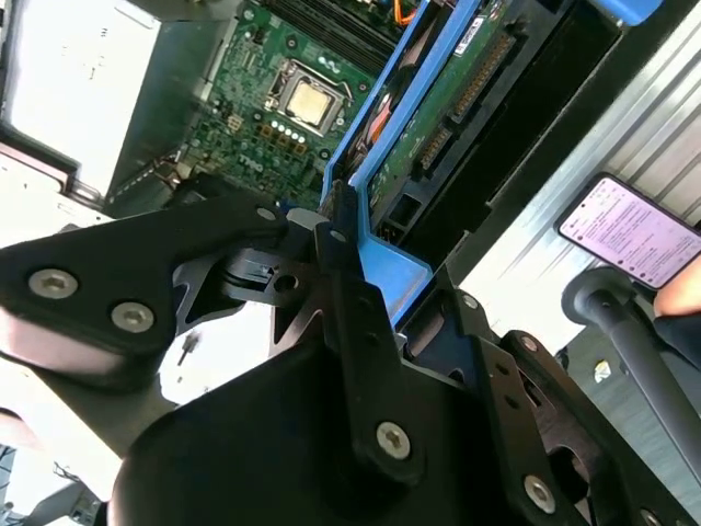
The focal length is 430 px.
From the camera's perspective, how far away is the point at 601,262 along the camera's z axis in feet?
1.647

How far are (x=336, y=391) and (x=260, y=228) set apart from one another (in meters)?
0.046

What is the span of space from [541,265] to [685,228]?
0.151m

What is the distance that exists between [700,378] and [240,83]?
0.804 m

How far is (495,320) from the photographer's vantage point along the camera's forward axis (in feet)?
1.800

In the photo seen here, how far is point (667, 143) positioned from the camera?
1.427 ft

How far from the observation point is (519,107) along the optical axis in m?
0.121

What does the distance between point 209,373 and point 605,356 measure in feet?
5.230

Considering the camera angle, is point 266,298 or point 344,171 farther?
point 344,171

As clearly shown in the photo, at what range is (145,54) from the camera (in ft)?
0.881

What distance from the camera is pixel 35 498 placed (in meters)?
1.942

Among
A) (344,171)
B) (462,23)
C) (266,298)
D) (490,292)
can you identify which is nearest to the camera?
(266,298)

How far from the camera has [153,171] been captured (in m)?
0.388

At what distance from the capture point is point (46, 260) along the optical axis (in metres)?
0.068

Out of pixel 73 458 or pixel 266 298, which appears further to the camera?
pixel 266 298

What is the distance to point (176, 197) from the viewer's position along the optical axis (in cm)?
36.0

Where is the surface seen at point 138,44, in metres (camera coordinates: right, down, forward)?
(-0.130, -0.134, 0.266)

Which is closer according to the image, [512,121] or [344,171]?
[512,121]

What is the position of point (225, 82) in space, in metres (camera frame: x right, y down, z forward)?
(-0.118, -0.169, 0.409)

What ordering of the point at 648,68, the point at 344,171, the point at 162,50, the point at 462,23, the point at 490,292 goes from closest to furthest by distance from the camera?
the point at 462,23 → the point at 344,171 → the point at 162,50 → the point at 648,68 → the point at 490,292

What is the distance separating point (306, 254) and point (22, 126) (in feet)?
0.962

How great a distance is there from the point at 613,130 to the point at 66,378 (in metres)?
0.502

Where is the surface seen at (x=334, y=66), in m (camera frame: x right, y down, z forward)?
(-0.013, -0.179, 0.398)
